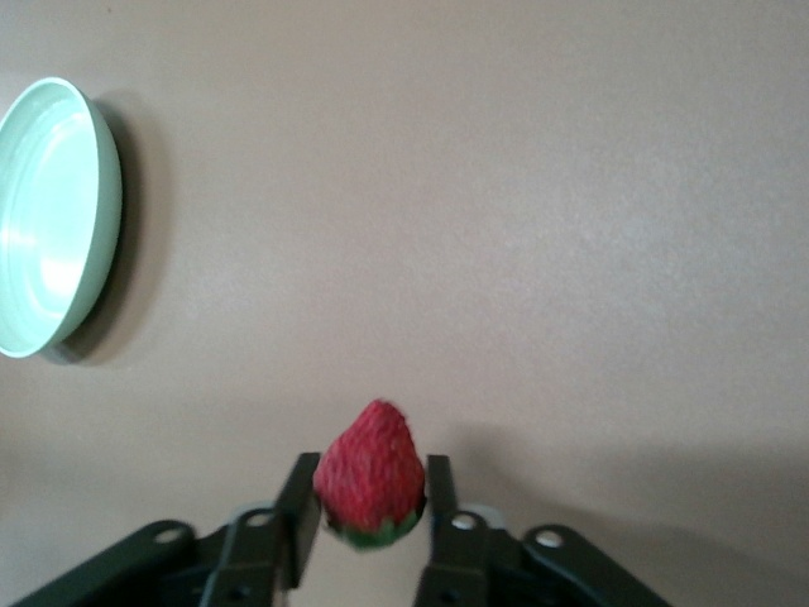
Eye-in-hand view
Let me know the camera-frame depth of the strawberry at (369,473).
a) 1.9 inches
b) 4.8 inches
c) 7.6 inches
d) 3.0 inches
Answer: b
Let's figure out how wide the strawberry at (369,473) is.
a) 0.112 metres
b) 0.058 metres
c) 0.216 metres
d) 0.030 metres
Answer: d
